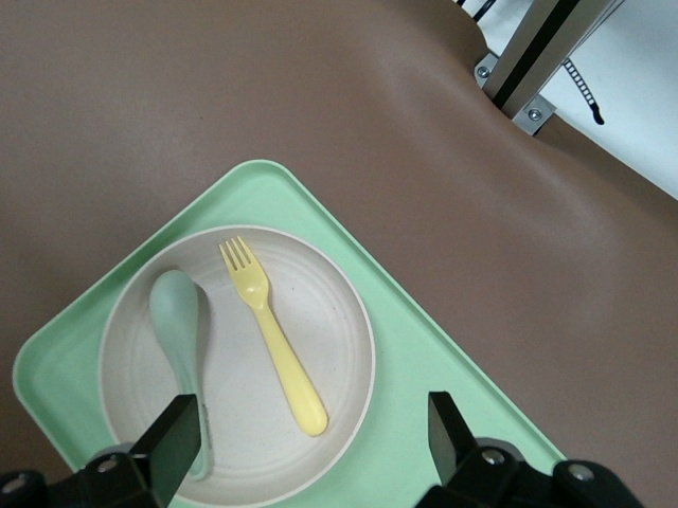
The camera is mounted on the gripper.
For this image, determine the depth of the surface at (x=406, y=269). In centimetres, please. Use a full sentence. The distance between the lens and the surface at (x=406, y=269) is 33.7 cm.
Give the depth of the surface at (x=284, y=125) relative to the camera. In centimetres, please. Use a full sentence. The surface at (x=284, y=125) sits 36.2 cm from the camera.
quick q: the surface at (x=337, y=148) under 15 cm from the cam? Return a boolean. false
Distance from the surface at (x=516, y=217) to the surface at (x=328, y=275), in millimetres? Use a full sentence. The segment joining the surface at (x=328, y=275) and the surface at (x=516, y=217) has a length of 168 mm.
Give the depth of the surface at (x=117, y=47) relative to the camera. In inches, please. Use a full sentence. In this image, the depth of the surface at (x=117, y=47) is roughly 14.8 in.
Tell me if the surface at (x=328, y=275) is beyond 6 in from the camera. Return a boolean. true
